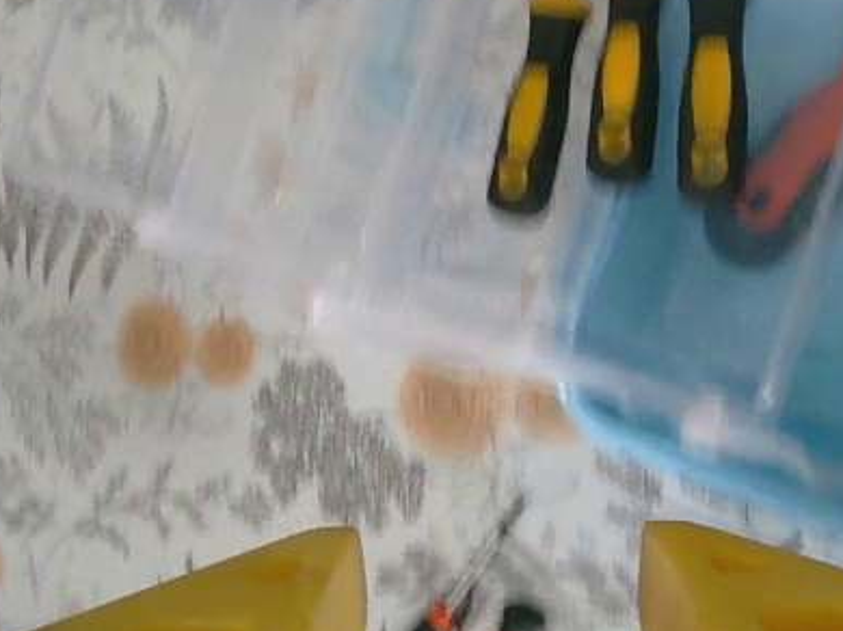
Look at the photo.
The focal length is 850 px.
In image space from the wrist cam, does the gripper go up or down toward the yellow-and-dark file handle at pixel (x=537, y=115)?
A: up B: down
A: up
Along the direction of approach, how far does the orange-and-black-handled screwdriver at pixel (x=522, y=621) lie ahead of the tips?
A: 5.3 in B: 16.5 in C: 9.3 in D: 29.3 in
A: 5.3 in
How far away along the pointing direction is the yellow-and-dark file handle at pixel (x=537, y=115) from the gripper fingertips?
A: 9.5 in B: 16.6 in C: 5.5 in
C: 5.5 in
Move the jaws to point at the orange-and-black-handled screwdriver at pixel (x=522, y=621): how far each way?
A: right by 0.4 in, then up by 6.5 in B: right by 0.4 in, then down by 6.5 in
B: right by 0.4 in, then down by 6.5 in
